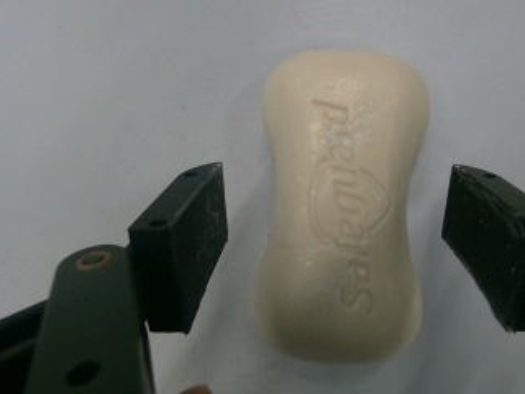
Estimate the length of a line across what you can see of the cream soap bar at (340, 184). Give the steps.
Real size ≈ 9.0 cm
Edge pixels: (335, 362), (345, 52)
Size in the image = sqrt((345 - 335)^2 + (362 - 52)^2) = 310 px
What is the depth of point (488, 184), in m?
0.089
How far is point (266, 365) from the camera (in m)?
0.124
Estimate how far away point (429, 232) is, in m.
0.127
